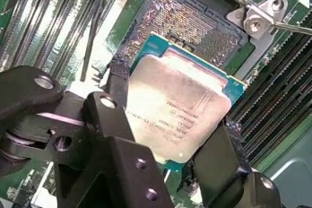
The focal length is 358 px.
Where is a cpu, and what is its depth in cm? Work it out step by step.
Pixel: (180, 104)
Opposite edges: (128, 76), (215, 129)
Apparent size = √((215 - 128)² + (129 - 76)²) = 102 px
Actual size ≈ 4.3 cm
Distance from the camera = focal length · actual size / apparent size = 358 · 4.3 / 102 = 15.1 cm
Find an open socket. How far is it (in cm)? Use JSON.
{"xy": [186, 8], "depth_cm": 16.4}
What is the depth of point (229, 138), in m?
0.14
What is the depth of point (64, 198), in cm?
10.2
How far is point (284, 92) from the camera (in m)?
0.18
